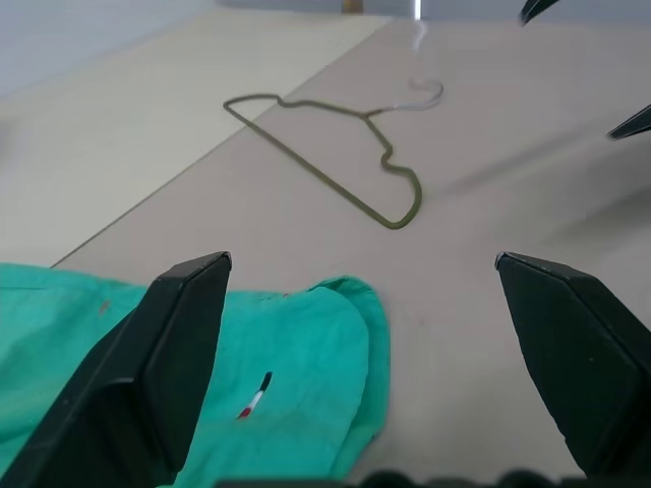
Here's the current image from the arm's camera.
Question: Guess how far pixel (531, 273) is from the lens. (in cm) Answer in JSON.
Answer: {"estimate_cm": 8.9}

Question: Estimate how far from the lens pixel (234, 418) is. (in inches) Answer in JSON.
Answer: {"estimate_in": 6.9}

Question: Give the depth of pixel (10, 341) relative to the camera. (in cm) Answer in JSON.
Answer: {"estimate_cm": 22.0}

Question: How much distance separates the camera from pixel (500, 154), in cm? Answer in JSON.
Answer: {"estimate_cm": 31.6}

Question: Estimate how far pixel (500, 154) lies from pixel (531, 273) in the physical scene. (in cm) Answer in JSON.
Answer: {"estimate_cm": 25.8}

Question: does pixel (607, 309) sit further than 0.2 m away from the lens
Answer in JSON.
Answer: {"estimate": false}

